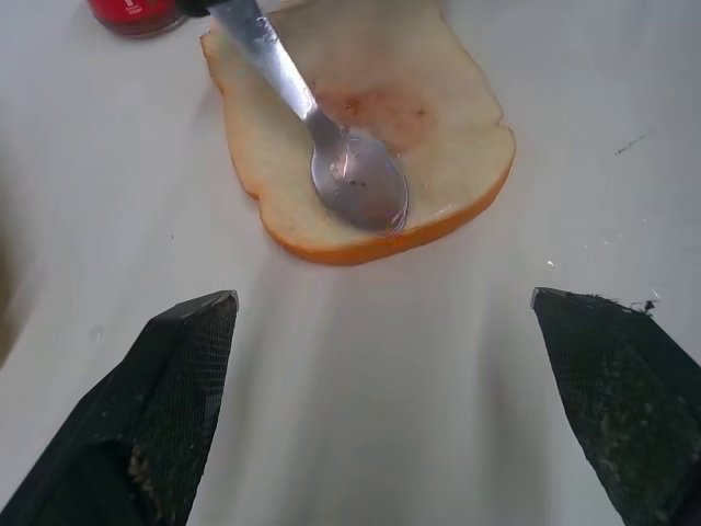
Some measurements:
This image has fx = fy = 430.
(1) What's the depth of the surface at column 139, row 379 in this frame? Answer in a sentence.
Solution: Looking through the camera, the surface at column 139, row 379 is about 6.4cm away.
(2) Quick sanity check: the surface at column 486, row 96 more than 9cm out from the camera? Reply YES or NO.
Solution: YES
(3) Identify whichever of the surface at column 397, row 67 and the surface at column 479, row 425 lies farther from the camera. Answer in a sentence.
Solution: Of the surface at column 397, row 67 and the surface at column 479, row 425, the one sitting further away is the surface at column 397, row 67.
